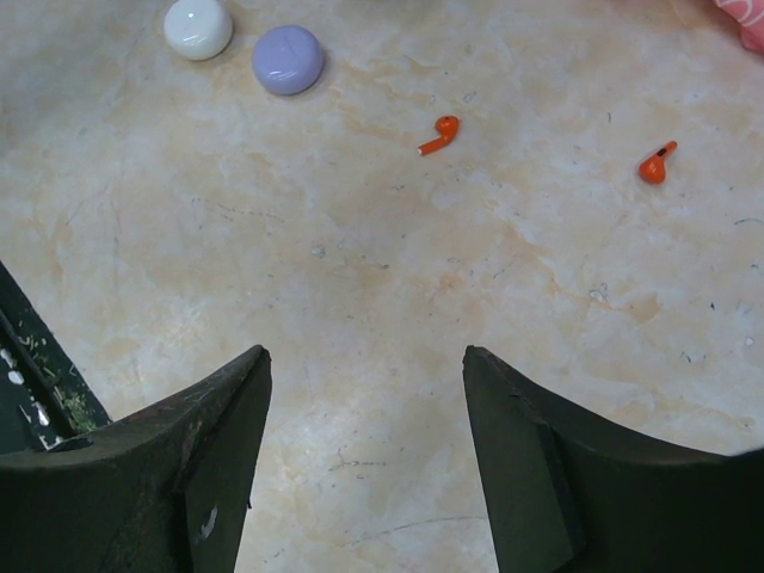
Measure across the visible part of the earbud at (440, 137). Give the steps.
Physical span ≈ 2.8 cm
Edges: (430, 153), (454, 116)
Span in the image = √((454 - 430)² + (153 - 116)²) = 44 px
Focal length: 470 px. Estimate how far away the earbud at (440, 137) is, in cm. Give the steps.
Distance = focal length × physical span / span in the image = 470 × 2.8 / 44 = 29.9 cm
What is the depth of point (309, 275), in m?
0.296
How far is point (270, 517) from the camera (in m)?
0.262
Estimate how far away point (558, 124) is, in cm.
30.3
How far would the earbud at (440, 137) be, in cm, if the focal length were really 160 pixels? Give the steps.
Distance = focal length × physical span / span in the image = 160 × 2.8 / 44 = 10.2 cm
